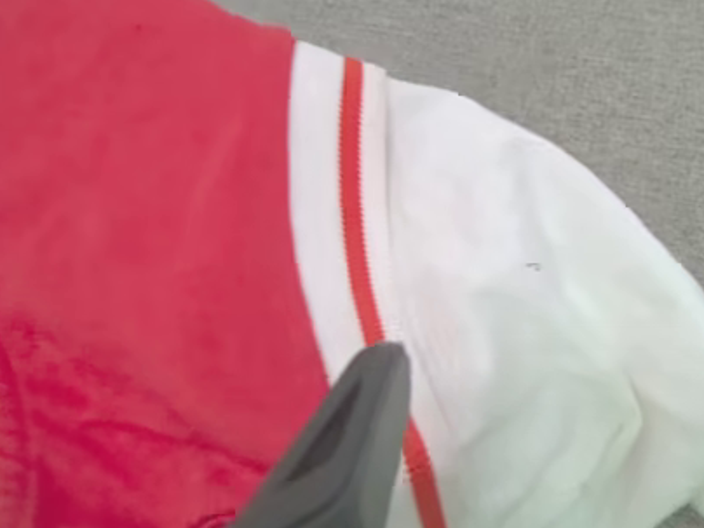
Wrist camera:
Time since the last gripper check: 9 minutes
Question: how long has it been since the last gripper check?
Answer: 9 minutes

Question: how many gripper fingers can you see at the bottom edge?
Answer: There is one gripper finger in view.

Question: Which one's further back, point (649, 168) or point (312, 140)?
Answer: point (649, 168)

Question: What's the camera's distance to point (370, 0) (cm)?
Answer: 30.1 centimeters

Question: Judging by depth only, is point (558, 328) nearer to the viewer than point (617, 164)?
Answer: yes

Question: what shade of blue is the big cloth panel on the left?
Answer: The panel on the left is red, not blue.

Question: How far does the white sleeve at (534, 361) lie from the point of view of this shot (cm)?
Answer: 13.6 centimeters

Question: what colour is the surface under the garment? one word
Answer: Grey

